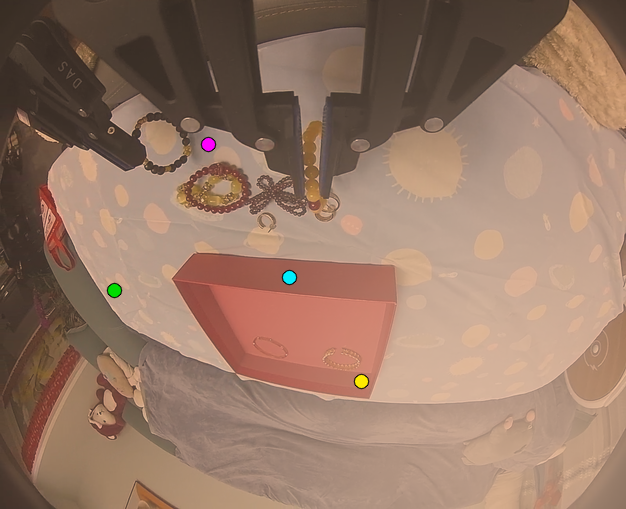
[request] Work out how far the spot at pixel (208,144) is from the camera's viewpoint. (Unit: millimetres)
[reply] 192
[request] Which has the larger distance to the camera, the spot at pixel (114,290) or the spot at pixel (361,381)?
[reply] spot at pixel (114,290)
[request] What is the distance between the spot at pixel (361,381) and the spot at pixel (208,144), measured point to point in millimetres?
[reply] 392
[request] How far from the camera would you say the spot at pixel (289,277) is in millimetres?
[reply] 224
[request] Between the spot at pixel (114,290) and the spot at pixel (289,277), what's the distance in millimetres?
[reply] 537
